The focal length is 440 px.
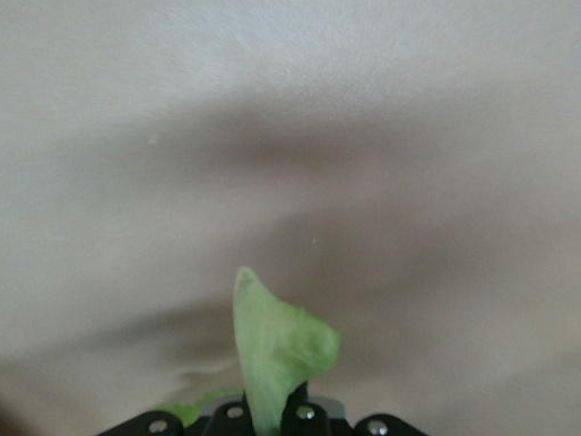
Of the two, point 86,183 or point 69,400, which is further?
point 69,400

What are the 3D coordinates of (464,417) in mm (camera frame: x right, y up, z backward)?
(84, -97, -207)

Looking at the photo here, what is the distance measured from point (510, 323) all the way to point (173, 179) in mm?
161

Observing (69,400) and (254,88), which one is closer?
(254,88)

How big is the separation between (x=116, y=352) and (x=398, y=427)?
0.14 metres

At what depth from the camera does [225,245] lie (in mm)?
185

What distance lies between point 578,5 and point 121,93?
0.579 feet

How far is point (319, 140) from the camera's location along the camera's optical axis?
0.569 ft

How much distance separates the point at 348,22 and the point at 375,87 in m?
0.03

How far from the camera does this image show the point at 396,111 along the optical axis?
0.17 m

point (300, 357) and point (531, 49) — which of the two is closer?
point (300, 357)

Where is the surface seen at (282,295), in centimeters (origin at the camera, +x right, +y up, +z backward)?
(-0.4, -3.4, -19.0)

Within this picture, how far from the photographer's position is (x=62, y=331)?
0.641 feet

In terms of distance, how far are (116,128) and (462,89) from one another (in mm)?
136

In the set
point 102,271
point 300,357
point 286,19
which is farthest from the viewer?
point 102,271

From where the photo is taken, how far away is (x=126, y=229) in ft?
0.60

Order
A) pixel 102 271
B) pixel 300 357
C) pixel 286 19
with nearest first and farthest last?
pixel 300 357 → pixel 286 19 → pixel 102 271

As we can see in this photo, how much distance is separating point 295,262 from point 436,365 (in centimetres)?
8.3

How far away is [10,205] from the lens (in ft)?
0.59

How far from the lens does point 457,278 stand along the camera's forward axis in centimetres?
18.8

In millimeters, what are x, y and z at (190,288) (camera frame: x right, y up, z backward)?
(-43, -30, -190)

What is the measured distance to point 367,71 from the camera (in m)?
0.17

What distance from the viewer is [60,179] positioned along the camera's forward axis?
178mm
